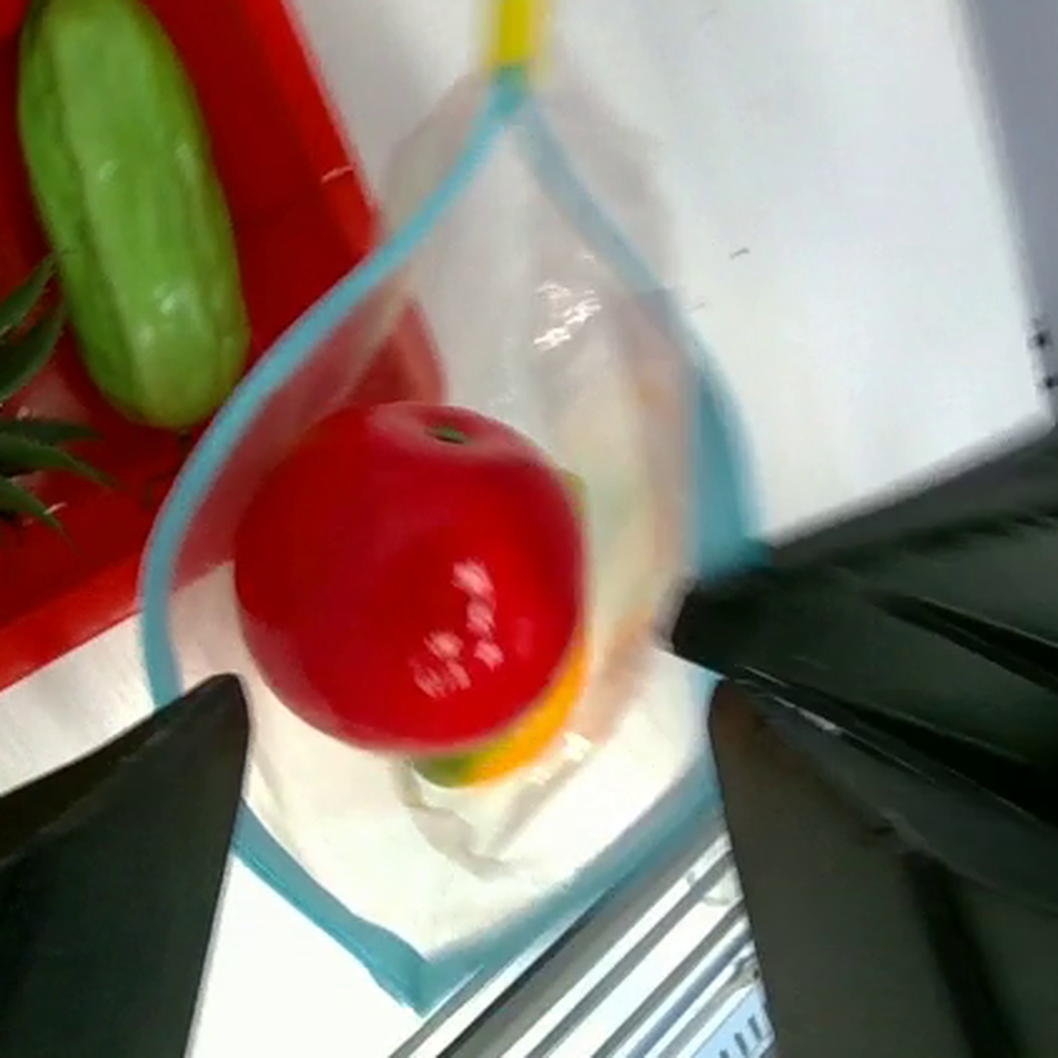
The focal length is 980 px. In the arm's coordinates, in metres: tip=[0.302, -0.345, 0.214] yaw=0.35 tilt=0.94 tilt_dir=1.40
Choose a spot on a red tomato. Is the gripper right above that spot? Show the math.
Red tomato: pixel (409, 577)
Spot straight below the gripper: (459, 693)
Error right in the picture ≈ -0.007 m
Error up in the picture ≈ 0.019 m
Picture right, in the arm's axes = (cos(yaw), sin(yaw)) = (cos(0.35), sin(0.35)) = (0.939, 0.343)
Picture up, in the arm's axes = (-sin(yaw), cos(yaw)) = (-0.343, 0.939)
Move = error right · picture right + error up · picture up = -0.007 · (0.939, 0.343) + 0.019 · (-0.343, 0.939) = (-0.013, 0.015) m
New position = tip + move = (0.302, -0.345) + (-0.013, 0.015) = (0.289, -0.330) m
Distance to move = √((-0.013)² + 0.015²) = 0.01985 m
Lined up (within 0.02 m)? 0.01985 < 0.02, so yes
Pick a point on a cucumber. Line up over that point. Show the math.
Cucumber: pixel (131, 191)
Spot straight below the gripper: (459, 693)
Error right in the picture ≈ -0.015 m
Error up in the picture ≈ 0.108 m
Picture right, in the arm's axes = (cos(yaw), sin(yaw)) = (cos(0.35), sin(0.35)) = (0.939, 0.343)
Picture up, in the arm's axes = (-sin(yaw), cos(yaw)) = (-0.343, 0.939)
Move = error right · picture right + error up · picture up = -0.015 · (0.939, 0.343) + 0.108 · (-0.343, 0.939) = (-0.051, 0.096) m
New position = tip + move = (0.302, -0.345) + (-0.051, 0.096) = (0.251, -0.249) m
Distance to move = √((-0.051)² + 0.096²) = 0.109 m
Lined up already (within 0.02 m)? 0.109 ≥ 0.02, so no
